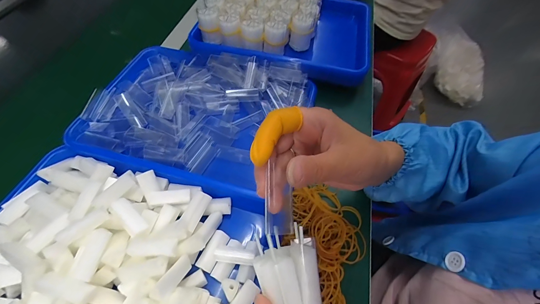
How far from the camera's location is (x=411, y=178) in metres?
0.269

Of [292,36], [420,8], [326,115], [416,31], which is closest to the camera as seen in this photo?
[326,115]

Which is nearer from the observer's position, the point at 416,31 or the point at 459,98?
the point at 416,31

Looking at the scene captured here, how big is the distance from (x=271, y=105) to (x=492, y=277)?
0.334 m

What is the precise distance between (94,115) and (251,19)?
11.64 inches

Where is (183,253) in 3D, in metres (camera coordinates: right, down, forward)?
(-0.092, 0.107, 0.268)

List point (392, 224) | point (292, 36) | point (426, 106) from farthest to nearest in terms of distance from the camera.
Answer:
1. point (426, 106)
2. point (292, 36)
3. point (392, 224)

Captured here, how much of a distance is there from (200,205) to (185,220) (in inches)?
0.93

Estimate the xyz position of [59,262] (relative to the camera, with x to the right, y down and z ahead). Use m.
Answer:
(-0.210, 0.110, 0.251)

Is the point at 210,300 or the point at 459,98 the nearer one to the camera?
the point at 210,300

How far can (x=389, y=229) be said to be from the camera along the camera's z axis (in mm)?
411

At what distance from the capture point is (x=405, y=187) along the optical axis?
271 millimetres

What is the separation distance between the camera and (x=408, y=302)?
30.6 cm

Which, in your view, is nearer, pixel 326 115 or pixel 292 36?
pixel 326 115

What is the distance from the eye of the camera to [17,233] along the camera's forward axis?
27.2cm

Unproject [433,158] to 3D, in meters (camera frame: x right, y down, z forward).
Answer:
(0.188, 0.007, 0.291)

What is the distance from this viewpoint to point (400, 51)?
1085mm

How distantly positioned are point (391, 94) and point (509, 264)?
1.038 m

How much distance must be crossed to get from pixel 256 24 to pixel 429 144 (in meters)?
0.329

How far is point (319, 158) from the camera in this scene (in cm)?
18.8

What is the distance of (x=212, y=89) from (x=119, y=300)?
31.5cm

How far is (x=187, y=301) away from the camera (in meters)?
0.237

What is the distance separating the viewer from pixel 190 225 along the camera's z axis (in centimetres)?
28.7
